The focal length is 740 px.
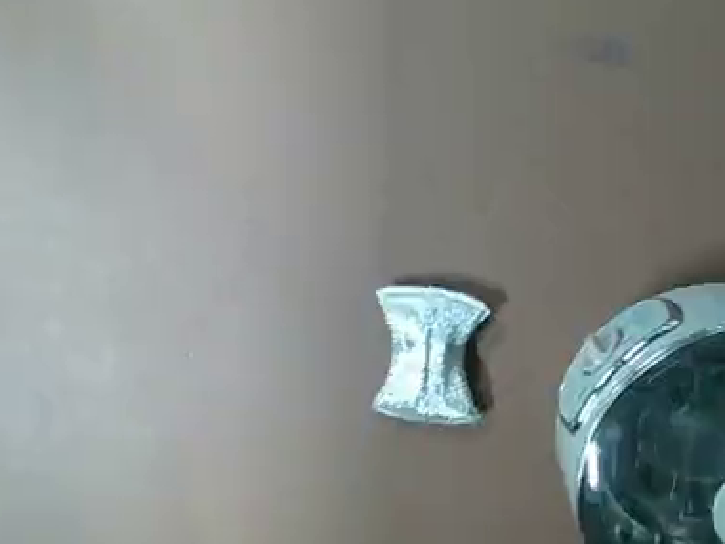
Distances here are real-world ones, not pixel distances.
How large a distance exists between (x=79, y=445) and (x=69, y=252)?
17.8 cm

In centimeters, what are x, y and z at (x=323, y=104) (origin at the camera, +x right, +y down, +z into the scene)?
(-2.9, -13.4, 60.9)

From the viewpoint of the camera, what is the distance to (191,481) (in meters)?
0.69

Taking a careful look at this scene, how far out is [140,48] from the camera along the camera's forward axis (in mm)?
630

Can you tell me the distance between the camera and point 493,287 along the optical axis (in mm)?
608

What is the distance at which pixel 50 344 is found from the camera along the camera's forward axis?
692 mm

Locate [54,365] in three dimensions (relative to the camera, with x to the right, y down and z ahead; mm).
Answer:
(-271, 85, 695)

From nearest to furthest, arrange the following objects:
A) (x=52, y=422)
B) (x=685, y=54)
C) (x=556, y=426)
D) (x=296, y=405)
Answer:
(x=685, y=54), (x=556, y=426), (x=296, y=405), (x=52, y=422)

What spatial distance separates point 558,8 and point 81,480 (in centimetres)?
58.8

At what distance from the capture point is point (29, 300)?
0.69 metres

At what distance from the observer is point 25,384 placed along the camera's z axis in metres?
0.70

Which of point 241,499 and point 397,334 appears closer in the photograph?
point 397,334

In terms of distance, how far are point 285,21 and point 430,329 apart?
10.63 inches

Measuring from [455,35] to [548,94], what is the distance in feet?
0.28

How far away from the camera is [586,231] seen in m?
0.58

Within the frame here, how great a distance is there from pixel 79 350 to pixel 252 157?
9.31 inches

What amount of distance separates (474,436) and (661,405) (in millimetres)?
161

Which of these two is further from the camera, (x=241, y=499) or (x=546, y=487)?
(x=241, y=499)

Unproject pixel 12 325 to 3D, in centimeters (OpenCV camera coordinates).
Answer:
(-30.6, 4.9, 69.6)

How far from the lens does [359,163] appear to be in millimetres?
611

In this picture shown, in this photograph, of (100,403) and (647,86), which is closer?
(647,86)

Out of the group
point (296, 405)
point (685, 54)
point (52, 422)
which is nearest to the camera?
point (685, 54)

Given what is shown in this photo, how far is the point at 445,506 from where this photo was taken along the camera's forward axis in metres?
0.65
